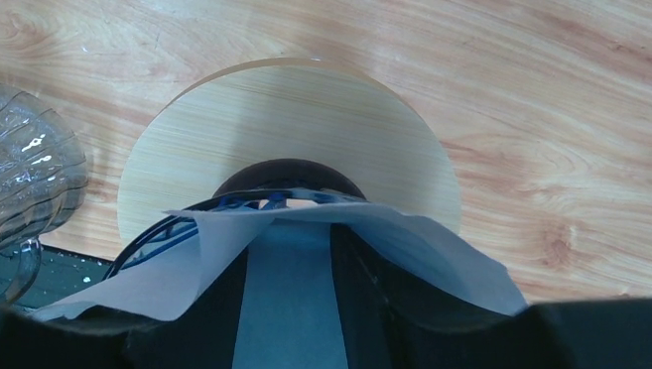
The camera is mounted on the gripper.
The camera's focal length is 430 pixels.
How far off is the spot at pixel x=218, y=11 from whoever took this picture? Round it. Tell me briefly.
Depth: 0.25 m.
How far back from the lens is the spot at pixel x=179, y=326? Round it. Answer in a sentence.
I'd estimate 0.06 m.
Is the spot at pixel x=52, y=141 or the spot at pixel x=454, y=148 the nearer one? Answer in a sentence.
The nearer one is the spot at pixel x=52, y=141.
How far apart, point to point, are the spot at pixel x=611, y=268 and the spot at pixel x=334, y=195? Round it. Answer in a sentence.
The distance is about 0.33 m.
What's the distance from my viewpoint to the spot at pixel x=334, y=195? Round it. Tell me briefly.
Roughly 0.12 m.
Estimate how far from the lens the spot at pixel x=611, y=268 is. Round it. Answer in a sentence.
It's about 0.35 m away.
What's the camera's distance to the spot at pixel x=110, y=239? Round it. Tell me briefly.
0.32 m.
